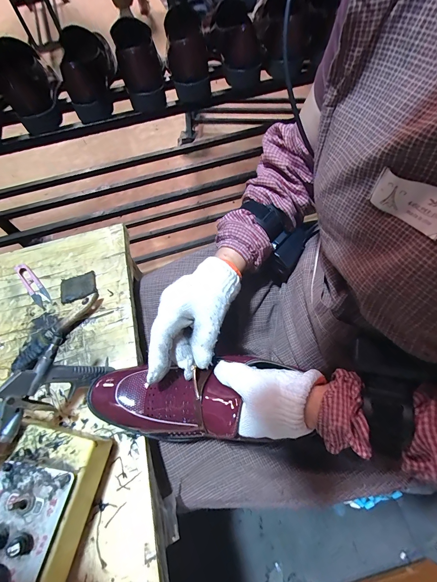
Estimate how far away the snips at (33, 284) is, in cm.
44.3
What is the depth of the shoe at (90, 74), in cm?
56.4
